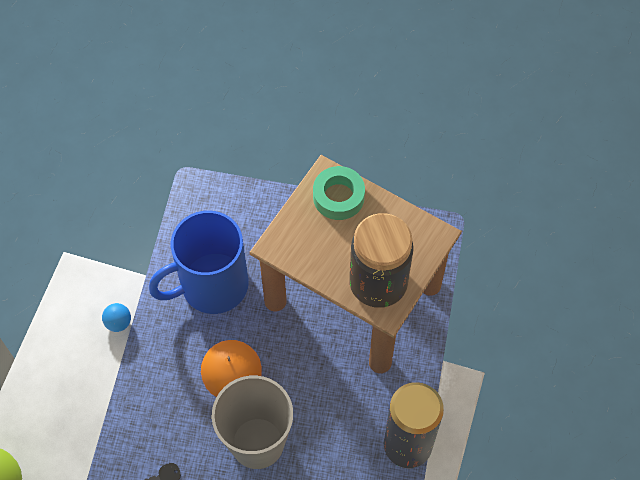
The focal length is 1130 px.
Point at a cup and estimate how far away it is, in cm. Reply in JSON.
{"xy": [253, 420], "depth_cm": 123.8}
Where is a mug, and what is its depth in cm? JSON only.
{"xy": [206, 252], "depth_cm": 132.2}
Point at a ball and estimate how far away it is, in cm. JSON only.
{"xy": [116, 317], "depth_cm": 126.3}
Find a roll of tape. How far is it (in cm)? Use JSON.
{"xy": [343, 179], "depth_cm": 120.8}
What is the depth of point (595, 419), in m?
1.979
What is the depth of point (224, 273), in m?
1.212
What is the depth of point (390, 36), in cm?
234.7
